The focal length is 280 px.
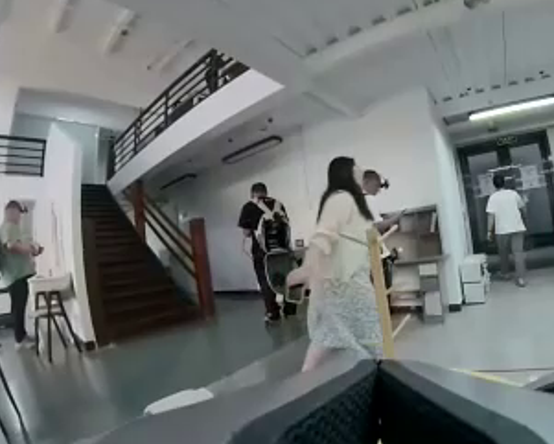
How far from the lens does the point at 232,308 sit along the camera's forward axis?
4.232m

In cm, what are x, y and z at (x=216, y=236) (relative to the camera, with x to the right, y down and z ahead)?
(-118.4, 28.2, 565.4)

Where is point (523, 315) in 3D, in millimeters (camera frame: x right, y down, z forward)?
(2354, 981, 1928)

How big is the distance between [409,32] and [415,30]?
5.0 cm

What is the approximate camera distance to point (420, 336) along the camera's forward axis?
2255mm

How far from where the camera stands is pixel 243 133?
4495 mm

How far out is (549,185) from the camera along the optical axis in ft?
11.502

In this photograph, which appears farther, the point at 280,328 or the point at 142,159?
the point at 142,159

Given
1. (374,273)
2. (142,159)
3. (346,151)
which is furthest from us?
(142,159)

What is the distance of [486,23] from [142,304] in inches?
196.49

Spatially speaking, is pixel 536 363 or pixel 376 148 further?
pixel 376 148

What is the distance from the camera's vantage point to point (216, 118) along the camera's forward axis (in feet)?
11.591

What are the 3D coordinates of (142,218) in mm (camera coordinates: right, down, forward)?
(-2295, -63, 4885)

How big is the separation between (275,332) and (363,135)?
2.679 metres

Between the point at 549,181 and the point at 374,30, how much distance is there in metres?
4.555

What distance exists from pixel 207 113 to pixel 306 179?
5.451 feet

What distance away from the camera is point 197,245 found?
3.929 m

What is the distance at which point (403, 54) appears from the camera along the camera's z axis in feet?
8.114

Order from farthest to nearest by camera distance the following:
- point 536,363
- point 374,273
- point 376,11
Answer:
point 376,11, point 536,363, point 374,273

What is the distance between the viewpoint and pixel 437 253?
2825 millimetres

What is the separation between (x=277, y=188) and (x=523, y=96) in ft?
13.239

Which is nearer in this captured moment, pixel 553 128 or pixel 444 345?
pixel 444 345

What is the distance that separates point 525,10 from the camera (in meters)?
1.441
